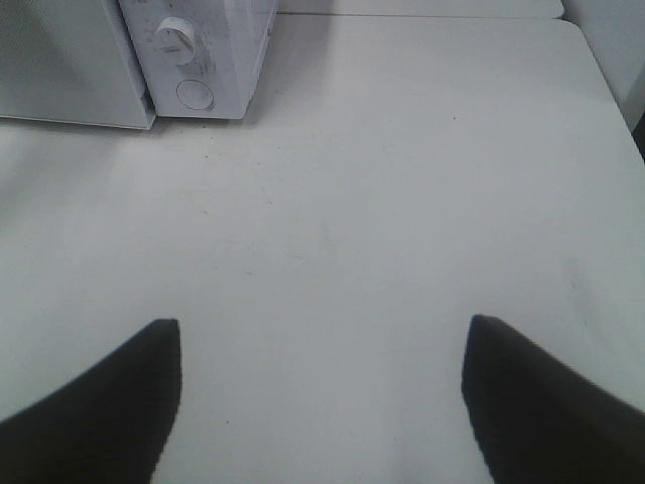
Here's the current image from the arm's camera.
forward reach from fingertips to the microwave at x=217, y=41 - 38.8cm
Cam view up-or-down from the gripper axis for the microwave at x=217, y=41 - up
the microwave at x=217, y=41 L/R of the gripper - left
